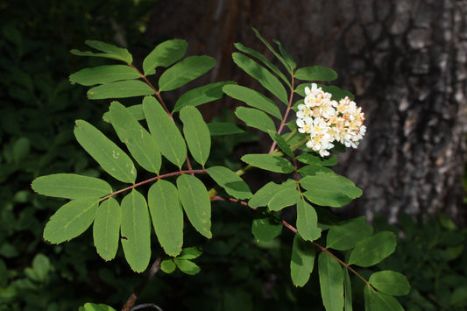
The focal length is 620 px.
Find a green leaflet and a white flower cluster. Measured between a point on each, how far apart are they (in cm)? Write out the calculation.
Green leaflet: pixel (136, 231), depth ≈ 32.4 cm
White flower cluster: pixel (329, 121), depth ≈ 33.9 cm
Gap in the image plane ≈ 11.9 cm
Depth gap = 33.9 - 32.4 = 1.5 cm
Total distance = √(gap in the image plane² + depth gap²) = √(11.9² + 1.5²) = 12.0 cm
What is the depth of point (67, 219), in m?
0.318
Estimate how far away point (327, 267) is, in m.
0.356
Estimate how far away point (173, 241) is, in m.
0.319
